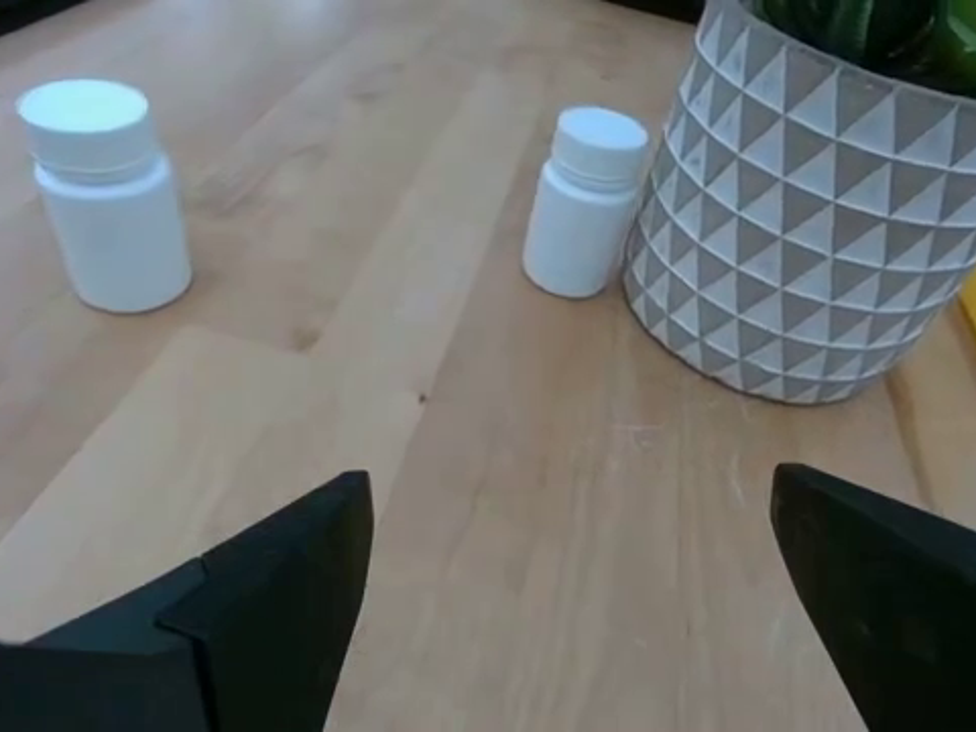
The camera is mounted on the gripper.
To fit around the bottle located at x=102, y=171, the fingers should spread 4.1 cm.
The longest measurement of the bottle located at x=102, y=171 is around 7.7 cm.
